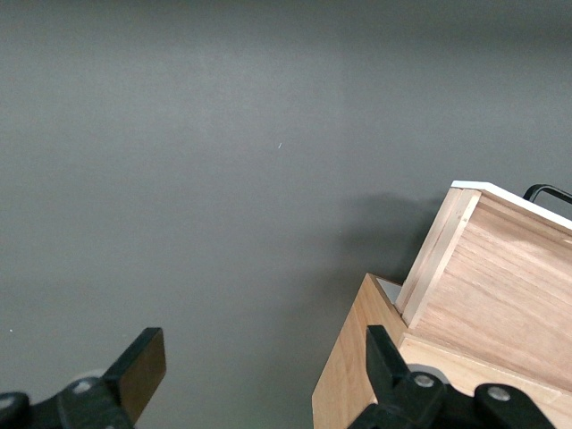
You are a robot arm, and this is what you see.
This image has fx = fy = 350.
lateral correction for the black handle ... right
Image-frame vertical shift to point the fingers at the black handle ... up
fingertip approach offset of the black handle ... 253 mm
